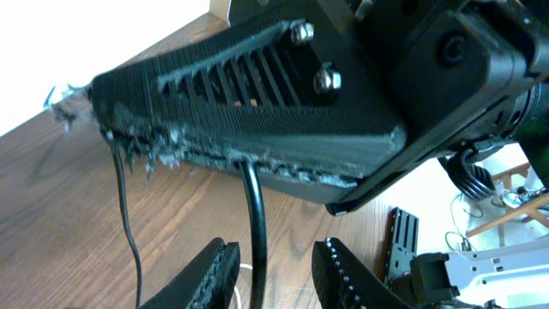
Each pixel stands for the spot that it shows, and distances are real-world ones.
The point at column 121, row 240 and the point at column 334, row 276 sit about nineteen inches from each other.
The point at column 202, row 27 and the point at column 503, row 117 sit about thirty-five inches from each other.
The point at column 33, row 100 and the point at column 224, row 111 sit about twenty-four inches from each other.
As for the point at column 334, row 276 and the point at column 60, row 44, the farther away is the point at column 60, row 44.
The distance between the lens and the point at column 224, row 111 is three inches.
